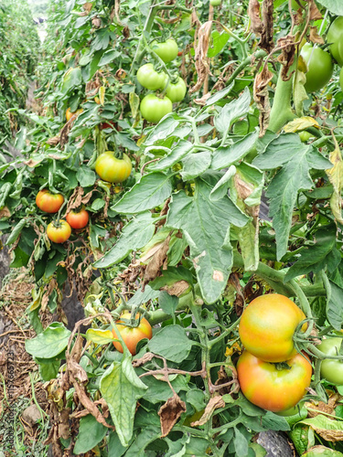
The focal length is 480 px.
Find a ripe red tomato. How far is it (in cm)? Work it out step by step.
Pixel: (273, 381)
Edge pixels: (238, 378), (309, 384)
Apparent span = √((309 − 238)² + (384 − 378)²) = 71 px
Real span ≈ 7.9 cm
Depth = focal length × real span / apparent span = 480 × 7.9 / 71 = 53.4 cm
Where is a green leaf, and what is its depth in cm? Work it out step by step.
Pixel: (288, 180)
Edge pixels: (277, 259), (294, 133)
Apparent span = √((294 − 277)² + (259 − 133)²) = 127 px
Real span ≈ 13.2 cm
Depth = focal length × real span / apparent span = 480 × 13.2 / 127 = 49.9 cm
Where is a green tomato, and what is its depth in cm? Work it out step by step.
Pixel: (316, 67)
Edge pixels: (311, 45), (318, 90)
Apparent span = √((318 − 311)² + (90 − 45)²) = 46 px
Real span ≈ 5.4 cm
Depth = focal length × real span / apparent span = 480 × 5.4 / 46 = 56.3 cm
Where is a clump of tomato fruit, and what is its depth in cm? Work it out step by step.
Pixel: (273, 354)
Edge pixels: (269, 294), (276, 411)
Apparent span = √((276 − 269)² + (411 − 294)²) = 117 px
Real span ≈ 12.8 cm
Depth = focal length × real span / apparent span = 480 × 12.8 / 117 = 52.5 cm
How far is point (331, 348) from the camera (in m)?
0.538
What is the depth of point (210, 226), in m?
0.482
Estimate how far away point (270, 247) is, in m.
0.604
